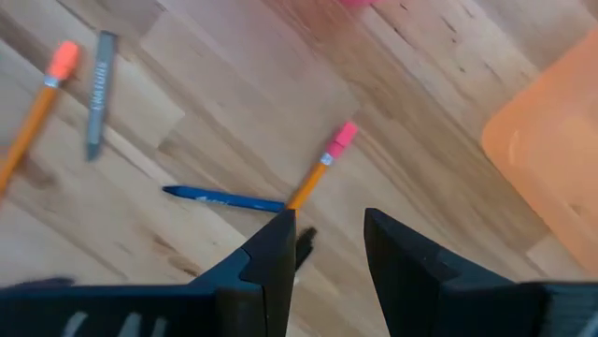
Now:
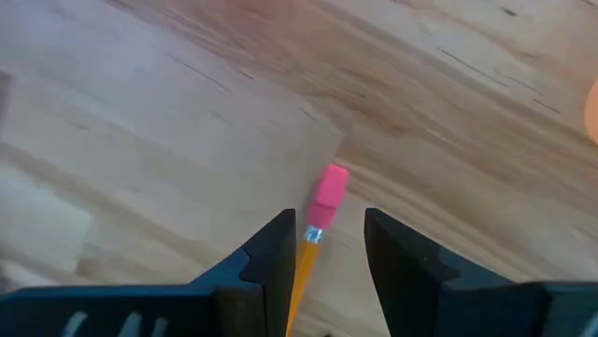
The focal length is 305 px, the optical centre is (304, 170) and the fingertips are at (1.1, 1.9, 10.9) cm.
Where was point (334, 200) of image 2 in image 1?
[345, 142]
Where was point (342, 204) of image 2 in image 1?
[350, 150]
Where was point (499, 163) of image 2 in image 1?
[437, 150]
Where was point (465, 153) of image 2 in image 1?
[422, 140]
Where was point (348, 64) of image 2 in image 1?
[374, 68]
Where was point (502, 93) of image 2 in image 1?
[449, 112]
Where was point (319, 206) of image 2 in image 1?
[334, 142]
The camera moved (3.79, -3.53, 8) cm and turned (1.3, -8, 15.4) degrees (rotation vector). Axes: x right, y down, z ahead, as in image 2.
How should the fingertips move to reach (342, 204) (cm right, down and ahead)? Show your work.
Match in image 1: (350, 150)
Lens distortion: small
Corrected for the turn = (350, 150) rotated by (-1.3, 8, -15.4) degrees = (388, 139)
Parallax in y = 139 − 204 = -65 px
Pixels from centre = 139 − 170 = -31 px
Depth = (focal length × move down − pixels from centre × move ahead) / parallax = (305 × (-3.53) − (-31) × 8) / (-65) = (-1076.65 − (-248)) / (-65) = -828.65 / (-65) = 12.7 cm
Right of the camera = (x − centre x) × depth / focal length = (342 − 304) × 12.7 / 305 = 1.6 cm
Down from the camera = (y − centre y) × depth / focal length = (204 − 170) × 12.7 / 305 = 1.4 cm
Offset = (right, down, depth) − fingertips = (1.6, 1.4, 12.7) − (1.1, 1.9, 10.9) = (0.5, -0.5, 1.8) cm
Between the fingers? no
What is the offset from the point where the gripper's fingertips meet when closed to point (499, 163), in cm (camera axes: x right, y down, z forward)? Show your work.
Match in image 1: (437, 150)
Lens distortion: small
Corrected for the turn = (437, 150) rotated by (-1.3, 8, -15.4) degrees = (480, 113)
Parallax in y = 113 − 163 = -50 px
Pixels from centre = 113 − 170 = -57 px
Depth = (focal length × move down − pixels from centre × move ahead) / parallax = (305 × (-3.53) − (-57) × 8) / (-50) = (-1076.65 − (-456)) / (-50) = -620.65 / (-50) = 12.4 cm
Right of the camera = (x − centre x) × depth / focal length = (499 − 304) × 12.4 / 305 = 7.9 cm
Down from the camera = (y − centre y) × depth / focal length = (163 − 170) × 12.4 / 305 = -0.3 cm
Offset = (right, down, depth) − fingertips = (7.9, -0.3, 12.4) − (1.1, 1.9, 10.9) = (6.8, -2.2, 1.5) cm
Between the fingers? no
